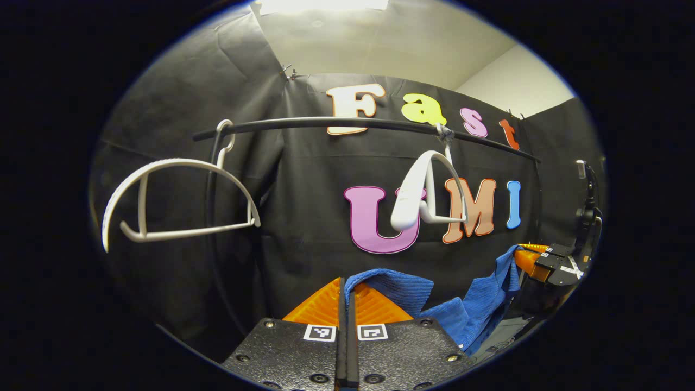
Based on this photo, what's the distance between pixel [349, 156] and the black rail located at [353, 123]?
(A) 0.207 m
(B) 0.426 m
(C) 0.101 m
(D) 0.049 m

(B)

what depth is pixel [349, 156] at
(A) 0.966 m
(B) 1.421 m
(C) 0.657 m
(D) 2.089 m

(C)

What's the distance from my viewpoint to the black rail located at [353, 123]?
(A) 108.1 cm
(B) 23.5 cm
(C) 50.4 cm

(B)

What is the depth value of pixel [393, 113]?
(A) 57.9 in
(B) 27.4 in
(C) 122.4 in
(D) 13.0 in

(B)

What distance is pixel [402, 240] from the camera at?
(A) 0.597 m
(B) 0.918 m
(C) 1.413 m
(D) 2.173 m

(A)

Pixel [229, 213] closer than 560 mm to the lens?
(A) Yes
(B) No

(A)

